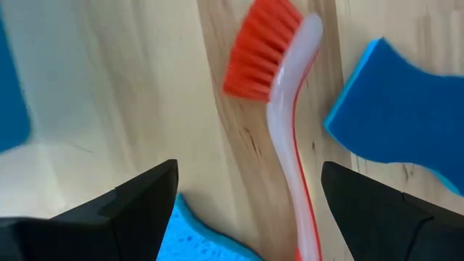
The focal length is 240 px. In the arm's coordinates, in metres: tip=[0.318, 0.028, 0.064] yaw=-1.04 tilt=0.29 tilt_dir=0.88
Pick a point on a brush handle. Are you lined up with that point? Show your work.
Brush handle: pixel (291, 167)
Where the gripper would land: (256, 152)
Gap right in the picture ≈ 0.022 m
Gap up in the picture ≈ -0.007 m
Picture right, in the arm's axes = (cos(yaw), sin(yaw)) = (cos(-1.04), sin(-1.04)) = (0.506, -0.862)
Picture up, in the arm's axes = (-sin(yaw), cos(yaw)) = (0.862, 0.506)
Move = gap right * picture right + gap up * picture up = 0.022 * (0.506, -0.862) + (-0.007) * (0.862, 0.506) = (0.005, -0.023) m
New position = tip + move = (0.318, 0.028) + (0.005, -0.023) = (0.323, 0.005) m
Distance to move = sqrt(0.005^2 + (-0.023)^2) = 0.024 m
Lined up (within 0.02 m)? 0.024 >= 0.02, so no
